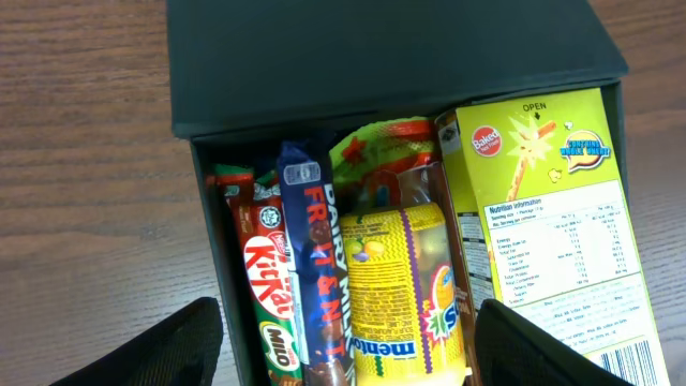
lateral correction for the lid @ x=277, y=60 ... Left by 2.8 cm.
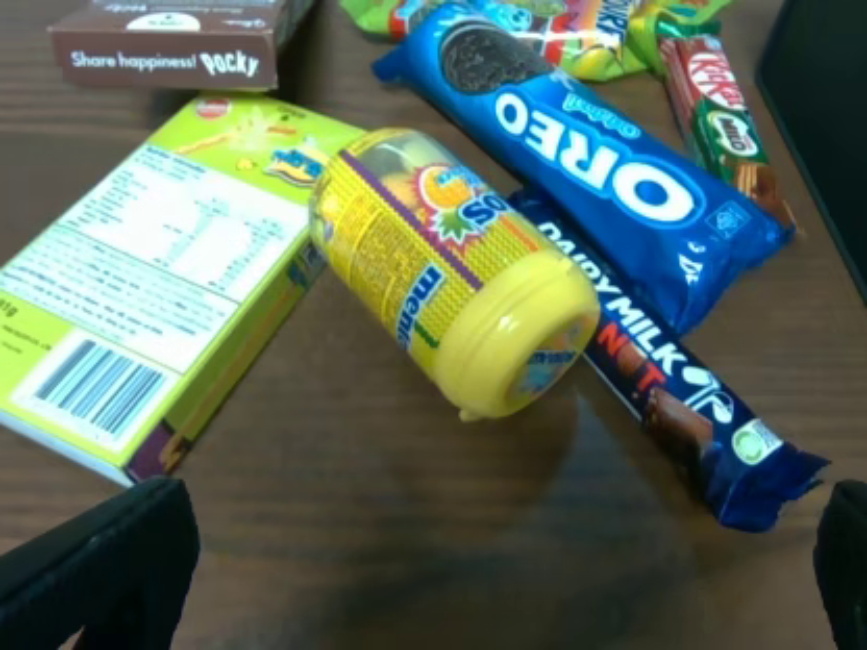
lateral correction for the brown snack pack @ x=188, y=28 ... Left by 11.3 cm.
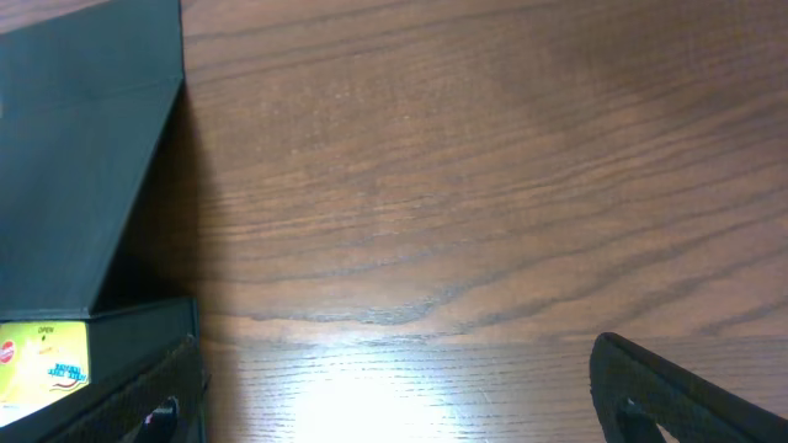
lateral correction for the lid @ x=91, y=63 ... Left by 25.1 cm.
